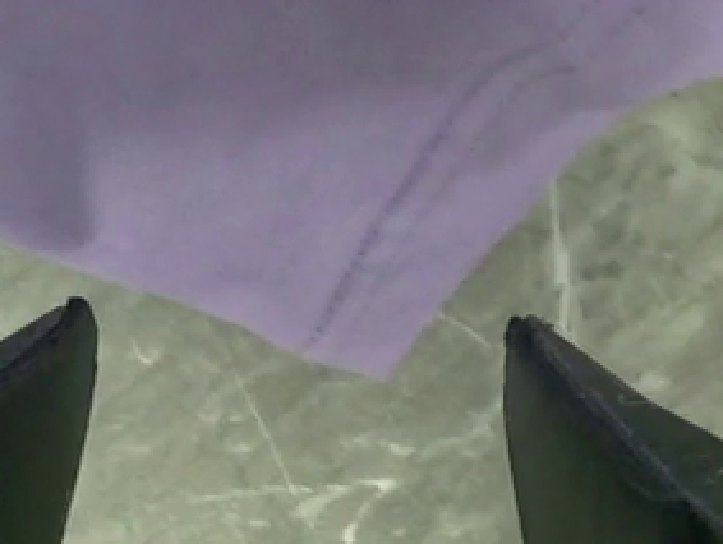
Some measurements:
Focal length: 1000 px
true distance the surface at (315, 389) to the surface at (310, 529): 4.8 centimetres
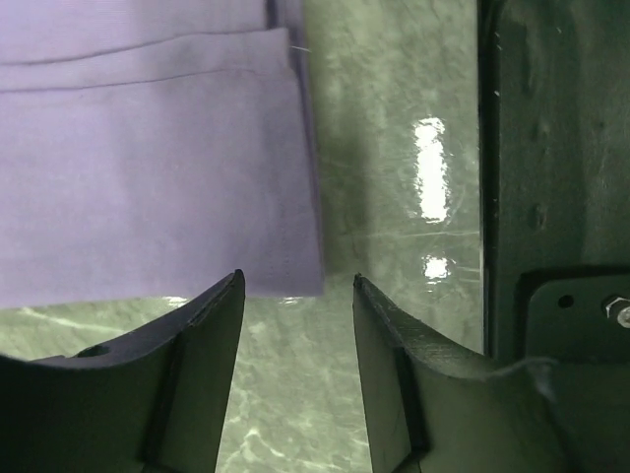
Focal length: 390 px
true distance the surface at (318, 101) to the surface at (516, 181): 8.5 centimetres
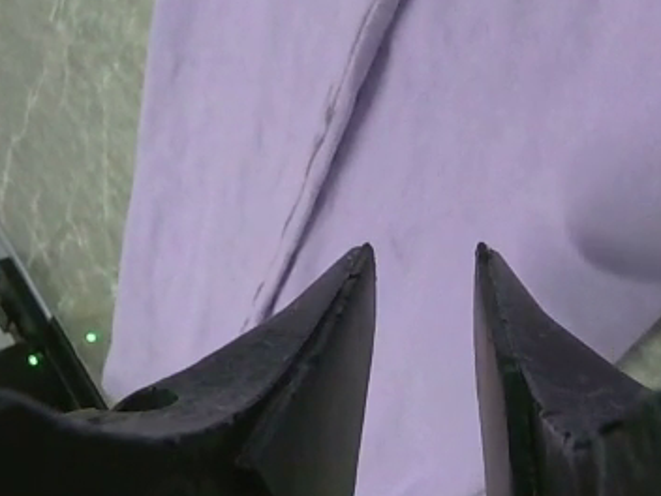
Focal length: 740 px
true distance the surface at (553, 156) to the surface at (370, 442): 14.3 centimetres
